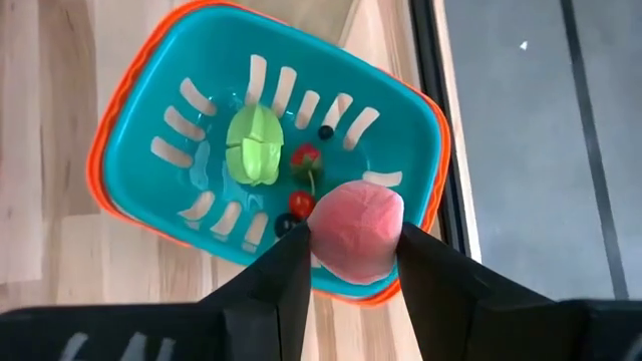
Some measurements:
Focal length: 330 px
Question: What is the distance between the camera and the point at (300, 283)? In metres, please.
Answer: approx. 0.079 metres

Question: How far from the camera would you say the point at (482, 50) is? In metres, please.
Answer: approx. 1.360 metres

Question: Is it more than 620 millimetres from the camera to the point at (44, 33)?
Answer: no

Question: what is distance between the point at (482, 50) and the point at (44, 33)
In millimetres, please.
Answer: approx. 1463 millimetres

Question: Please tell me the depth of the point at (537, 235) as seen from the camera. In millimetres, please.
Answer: approx. 1307 millimetres

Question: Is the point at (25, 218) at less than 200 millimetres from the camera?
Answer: no

